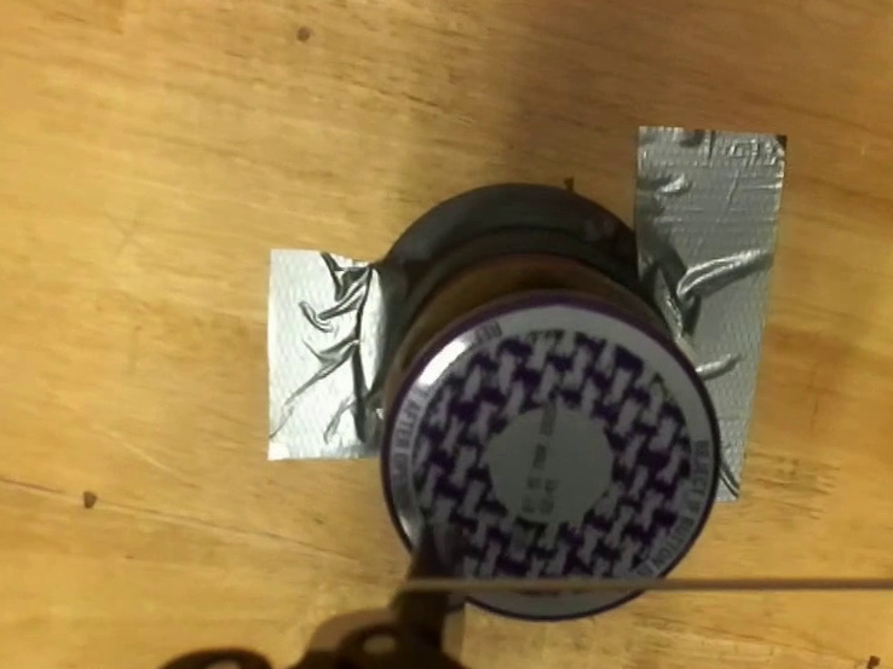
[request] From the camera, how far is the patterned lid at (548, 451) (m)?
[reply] That's 0.170 m.
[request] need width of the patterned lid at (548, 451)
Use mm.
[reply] 63 mm, roughly.
